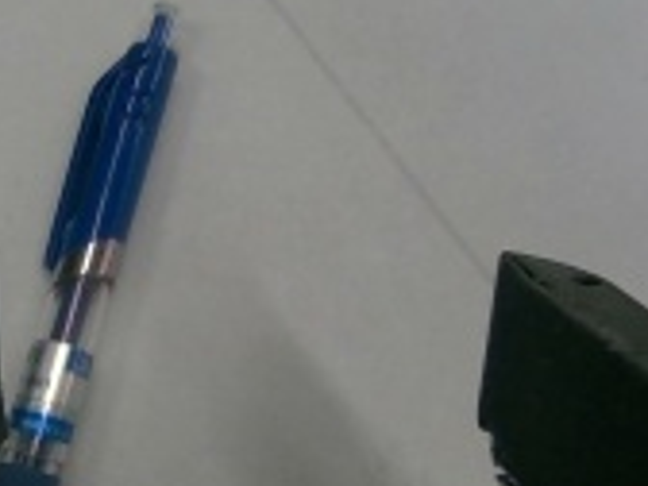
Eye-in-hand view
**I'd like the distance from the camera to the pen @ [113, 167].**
15.6 centimeters

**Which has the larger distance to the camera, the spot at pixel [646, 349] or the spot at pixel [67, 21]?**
the spot at pixel [67, 21]

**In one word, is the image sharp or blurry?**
Blurry

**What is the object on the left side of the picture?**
A blue retractable pen

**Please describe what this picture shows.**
A blue and clear pen lies on a pale grey surface marked by a thin diagonal line, with a black gripper part visible at the lower right.

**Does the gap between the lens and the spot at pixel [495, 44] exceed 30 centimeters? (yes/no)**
no

